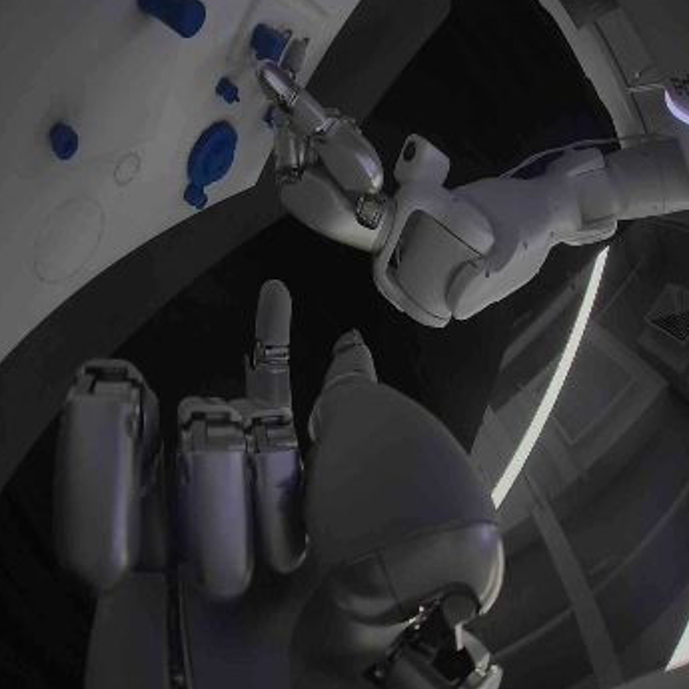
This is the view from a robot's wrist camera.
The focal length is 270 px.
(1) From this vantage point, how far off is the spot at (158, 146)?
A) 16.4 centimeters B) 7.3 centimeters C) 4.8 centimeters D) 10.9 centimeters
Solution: A)
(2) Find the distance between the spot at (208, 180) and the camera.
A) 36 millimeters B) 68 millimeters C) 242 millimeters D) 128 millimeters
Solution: C)
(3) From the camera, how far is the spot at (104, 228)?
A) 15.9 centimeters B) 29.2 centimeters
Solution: A)
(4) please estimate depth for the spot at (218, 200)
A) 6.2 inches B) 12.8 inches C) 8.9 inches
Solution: B)
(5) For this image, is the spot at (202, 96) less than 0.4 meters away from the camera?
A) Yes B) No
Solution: A)
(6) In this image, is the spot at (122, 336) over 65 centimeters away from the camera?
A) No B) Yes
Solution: A)
